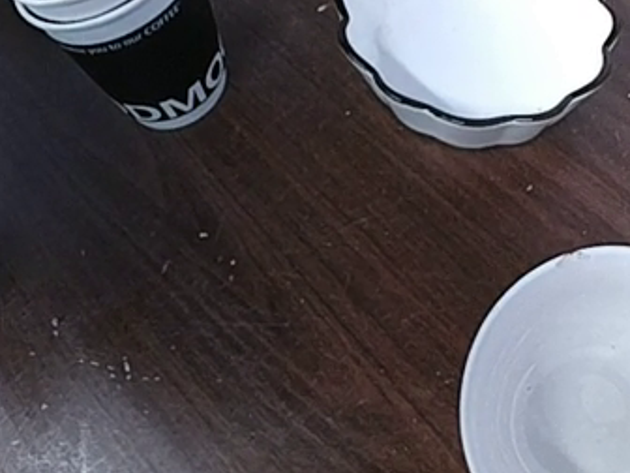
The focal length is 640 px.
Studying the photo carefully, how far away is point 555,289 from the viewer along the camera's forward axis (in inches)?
8.78

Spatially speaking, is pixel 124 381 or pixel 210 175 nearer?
pixel 124 381

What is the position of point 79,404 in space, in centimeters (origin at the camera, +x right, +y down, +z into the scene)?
(-11.5, 8.3, 29.0)

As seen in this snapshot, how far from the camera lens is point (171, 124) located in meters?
0.334

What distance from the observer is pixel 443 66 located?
0.320 metres

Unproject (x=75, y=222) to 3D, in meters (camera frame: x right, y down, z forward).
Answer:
(-0.129, -0.007, 0.328)

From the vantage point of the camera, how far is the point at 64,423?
28.7cm

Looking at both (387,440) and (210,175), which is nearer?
(387,440)

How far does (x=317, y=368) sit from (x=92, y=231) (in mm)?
140

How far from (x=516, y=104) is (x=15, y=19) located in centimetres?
33.7

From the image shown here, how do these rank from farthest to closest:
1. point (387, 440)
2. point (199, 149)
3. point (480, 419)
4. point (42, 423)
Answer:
point (199, 149)
point (42, 423)
point (387, 440)
point (480, 419)

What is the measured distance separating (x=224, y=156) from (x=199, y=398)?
0.410 ft

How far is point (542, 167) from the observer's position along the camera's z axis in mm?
301

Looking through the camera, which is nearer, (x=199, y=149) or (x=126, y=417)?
(x=126, y=417)

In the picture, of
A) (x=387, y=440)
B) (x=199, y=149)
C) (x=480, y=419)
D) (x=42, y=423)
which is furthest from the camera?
(x=199, y=149)

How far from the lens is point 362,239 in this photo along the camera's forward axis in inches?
11.87

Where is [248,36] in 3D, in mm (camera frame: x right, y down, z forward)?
(-38, -116, 357)

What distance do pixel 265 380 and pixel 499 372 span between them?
109 millimetres

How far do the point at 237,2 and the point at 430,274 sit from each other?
0.204 m

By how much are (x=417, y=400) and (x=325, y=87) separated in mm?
170

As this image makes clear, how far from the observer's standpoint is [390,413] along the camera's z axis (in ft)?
0.886

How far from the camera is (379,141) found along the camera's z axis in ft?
1.048

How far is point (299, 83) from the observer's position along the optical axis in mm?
339
